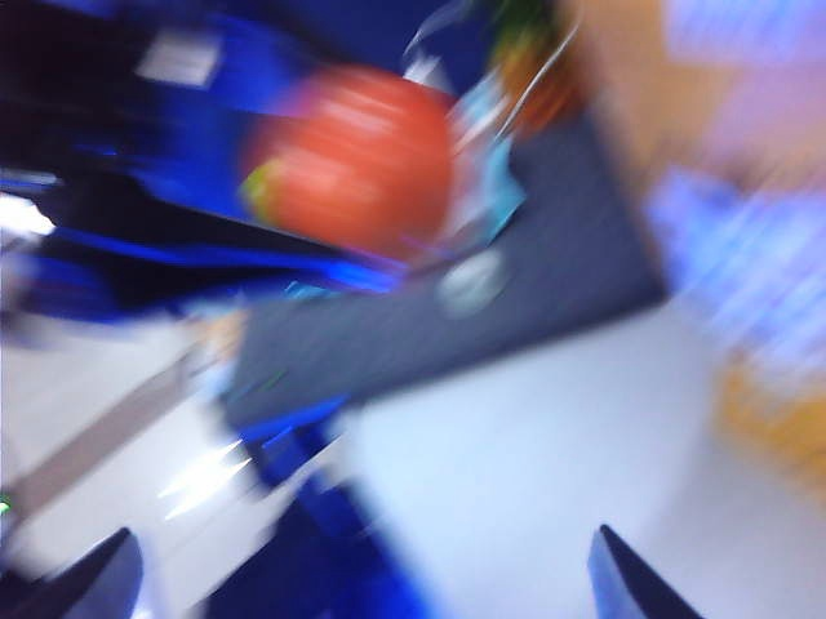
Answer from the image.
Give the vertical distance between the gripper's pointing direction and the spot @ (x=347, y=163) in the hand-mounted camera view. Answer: 0.027 meters up
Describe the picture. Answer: A very blurred, tilted view shows a round red-orange object by a dark grey surface, with blue and black shapes on the left, a pale area below, and gripper tips at the bottom edge.
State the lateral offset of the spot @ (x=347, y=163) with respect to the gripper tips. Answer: 0.015 meters left
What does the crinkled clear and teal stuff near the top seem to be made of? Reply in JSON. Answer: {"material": "plastic"}
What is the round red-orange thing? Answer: It is too blurred to be sure, but it looks like a round red-orange fruit or ball.
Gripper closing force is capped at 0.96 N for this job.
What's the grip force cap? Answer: 0.96 N
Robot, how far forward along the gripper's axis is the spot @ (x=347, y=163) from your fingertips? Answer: Around 0.110 meters
